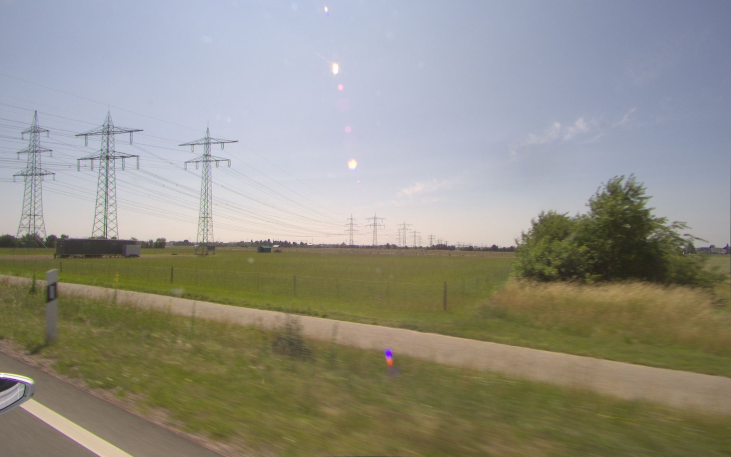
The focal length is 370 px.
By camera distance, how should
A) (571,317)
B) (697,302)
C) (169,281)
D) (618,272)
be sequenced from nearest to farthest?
(571,317), (697,302), (618,272), (169,281)

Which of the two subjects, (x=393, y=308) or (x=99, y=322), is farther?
(x=393, y=308)

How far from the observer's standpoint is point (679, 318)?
40.0ft

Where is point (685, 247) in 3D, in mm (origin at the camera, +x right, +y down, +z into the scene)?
(21230, 771, 24876)

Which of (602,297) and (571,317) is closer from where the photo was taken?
(571,317)

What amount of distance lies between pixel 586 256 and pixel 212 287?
21.2m

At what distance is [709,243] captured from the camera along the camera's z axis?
24705mm

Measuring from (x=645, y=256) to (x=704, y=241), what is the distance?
27.9 feet

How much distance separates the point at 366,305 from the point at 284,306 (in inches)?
138

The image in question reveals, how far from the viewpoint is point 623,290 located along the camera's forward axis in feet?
52.1

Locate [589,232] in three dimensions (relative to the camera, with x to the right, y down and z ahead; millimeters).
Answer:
(12975, -162, 21671)

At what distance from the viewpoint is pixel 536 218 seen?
24.9 metres

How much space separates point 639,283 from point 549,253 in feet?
13.9

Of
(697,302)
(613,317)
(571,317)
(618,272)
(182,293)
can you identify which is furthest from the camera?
(618,272)

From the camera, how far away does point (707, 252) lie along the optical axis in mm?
17039

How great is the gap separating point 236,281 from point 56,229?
1843 cm

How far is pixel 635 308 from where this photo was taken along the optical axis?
46.7 feet

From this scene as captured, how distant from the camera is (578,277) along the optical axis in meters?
18.9

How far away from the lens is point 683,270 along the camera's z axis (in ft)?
57.8

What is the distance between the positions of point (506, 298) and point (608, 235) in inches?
415

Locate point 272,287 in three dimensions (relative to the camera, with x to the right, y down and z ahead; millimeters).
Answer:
(-5279, 2839, 21158)

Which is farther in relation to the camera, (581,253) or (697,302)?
(581,253)

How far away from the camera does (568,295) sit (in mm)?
16160
